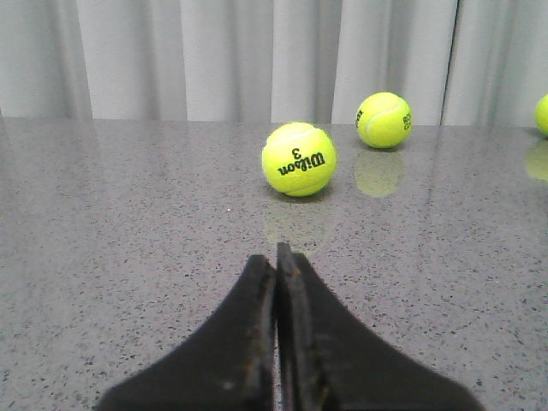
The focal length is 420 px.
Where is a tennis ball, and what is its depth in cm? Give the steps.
Pixel: (298, 159)
Endpoints: (261, 159), (337, 159)
Size in the image = 337 − 261 = 76 px
True size ≈ 7.1 cm
Depth = focal length × true size / size in the image = 420 × 7.1 / 76 = 39.2 cm
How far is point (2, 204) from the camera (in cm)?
40.6
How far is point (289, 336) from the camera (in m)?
0.093
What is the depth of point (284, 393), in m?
0.103
